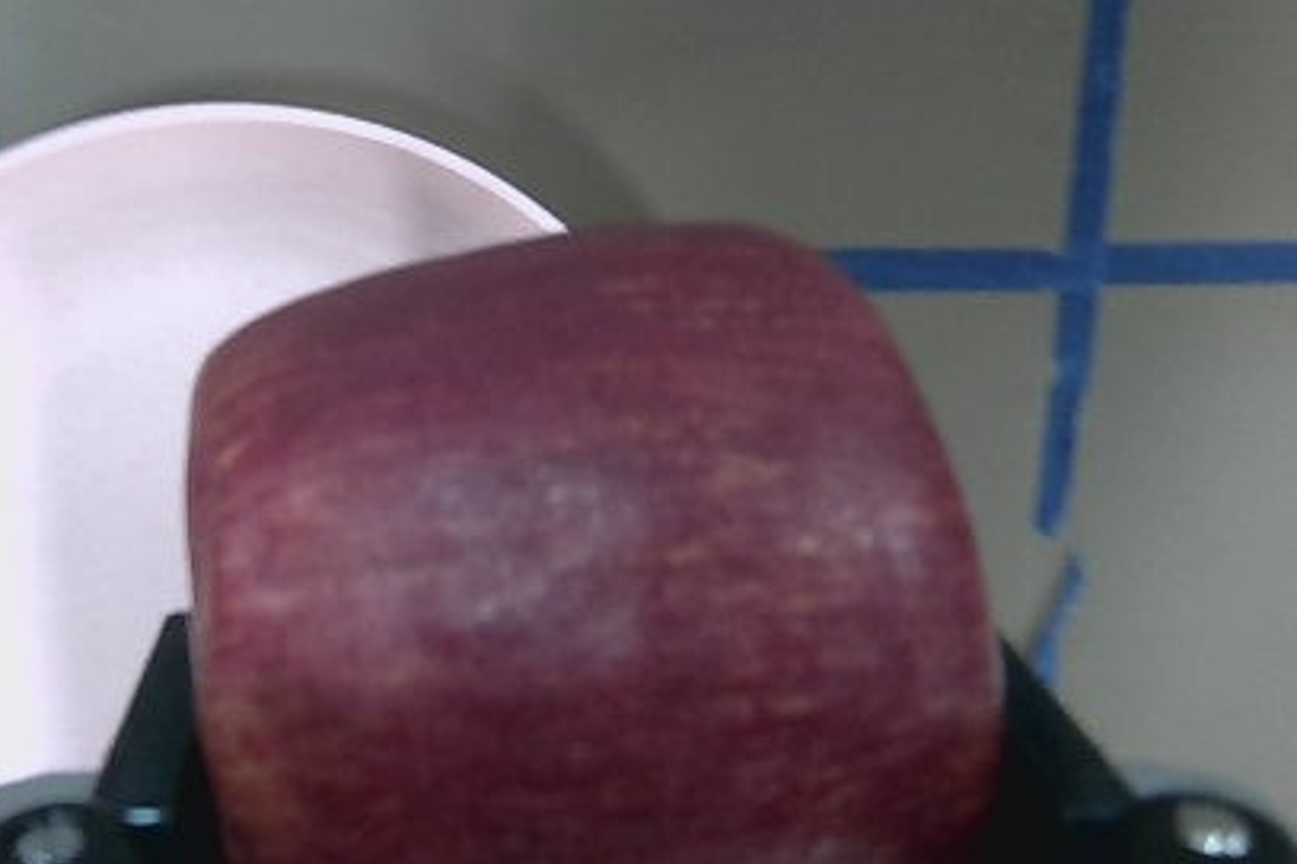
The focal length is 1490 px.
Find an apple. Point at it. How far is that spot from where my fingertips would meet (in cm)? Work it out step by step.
Where the fingertips would meet: at (572, 687), depth ≈ 15.9 cm
Apple: at (600, 651), depth ≈ 10.6 cm
Forward = object depth - fingertip depth = 10.6 - 15.9 = -5.3 cm
Right of the fingertips ≈ -0.2 cm
Down from the fingertips ≈ -1.5 cm
Straight-line distance = √(forward² + right² + down²) = √((-5.3)² + (-0.2)² + (-1.5)²) = 5.5 cm
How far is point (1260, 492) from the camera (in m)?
0.350
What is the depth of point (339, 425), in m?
0.117
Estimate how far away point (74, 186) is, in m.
0.283
